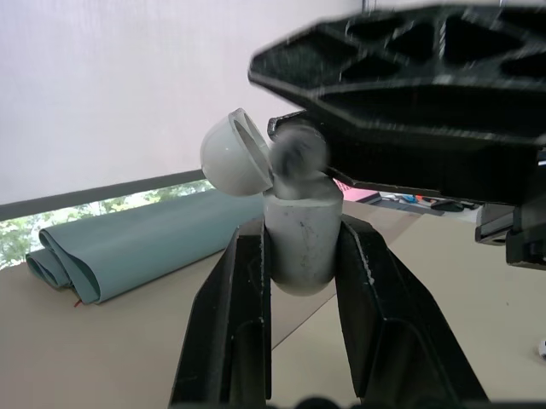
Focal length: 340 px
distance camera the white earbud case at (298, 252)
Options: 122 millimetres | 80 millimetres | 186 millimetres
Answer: 80 millimetres
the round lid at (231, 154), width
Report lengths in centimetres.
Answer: 1.7 centimetres
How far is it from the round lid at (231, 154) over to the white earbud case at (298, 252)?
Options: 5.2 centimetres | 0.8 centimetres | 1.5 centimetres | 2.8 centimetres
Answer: 2.8 centimetres
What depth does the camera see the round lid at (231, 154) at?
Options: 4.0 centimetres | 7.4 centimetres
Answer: 7.4 centimetres
